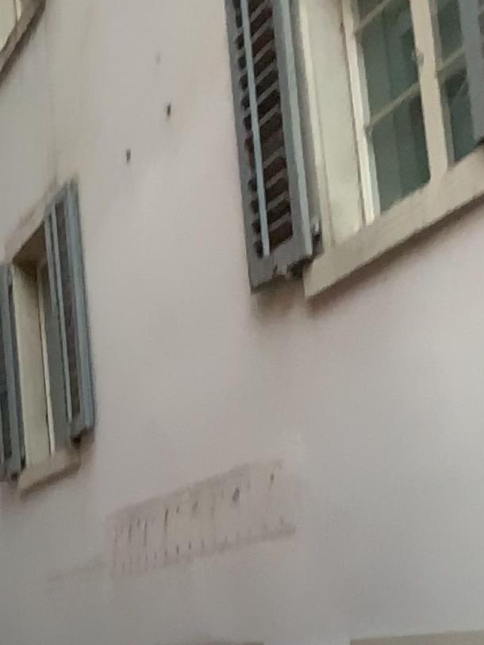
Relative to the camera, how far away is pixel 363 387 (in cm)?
471

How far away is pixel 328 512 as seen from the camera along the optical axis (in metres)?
4.87

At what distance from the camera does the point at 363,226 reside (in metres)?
4.81

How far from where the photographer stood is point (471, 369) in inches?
165

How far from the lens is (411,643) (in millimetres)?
4468

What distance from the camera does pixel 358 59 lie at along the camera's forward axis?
505 cm

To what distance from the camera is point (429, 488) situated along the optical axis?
4.36 m
